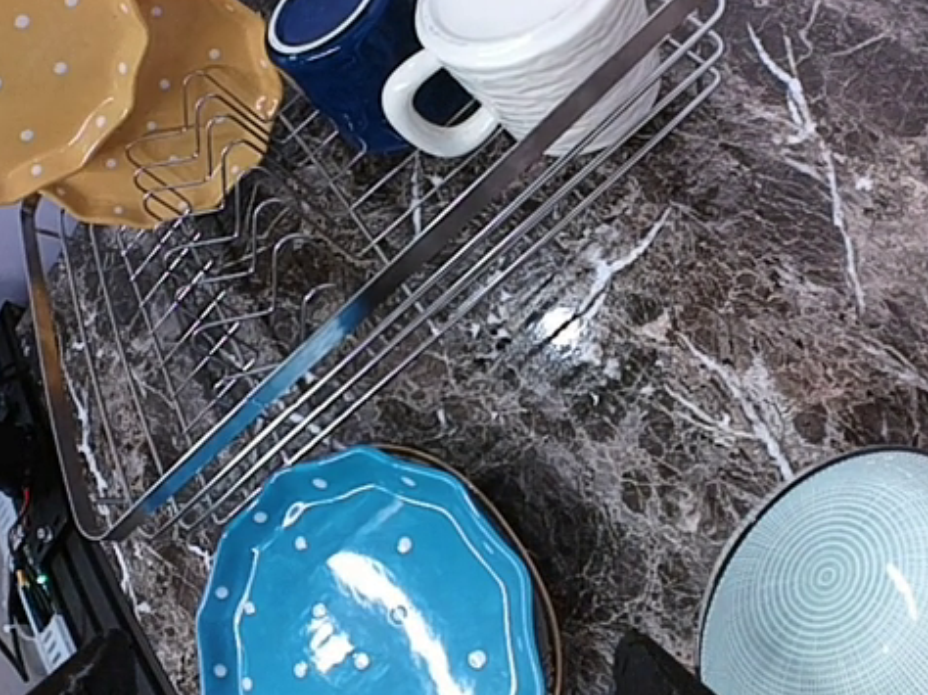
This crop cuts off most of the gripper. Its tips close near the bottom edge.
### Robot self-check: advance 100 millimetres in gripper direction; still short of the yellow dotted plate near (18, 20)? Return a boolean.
true

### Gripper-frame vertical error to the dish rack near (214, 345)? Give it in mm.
down: 114 millimetres

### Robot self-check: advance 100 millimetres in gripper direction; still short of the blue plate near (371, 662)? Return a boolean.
true

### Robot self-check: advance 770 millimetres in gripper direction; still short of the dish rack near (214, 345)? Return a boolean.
false

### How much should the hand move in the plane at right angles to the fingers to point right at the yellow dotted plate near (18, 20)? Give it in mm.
left: 201 millimetres / up: 112 millimetres

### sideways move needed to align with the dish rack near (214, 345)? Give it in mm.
left: 110 millimetres

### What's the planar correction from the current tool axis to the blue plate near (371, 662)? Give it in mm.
left: 1 millimetre / down: 176 millimetres

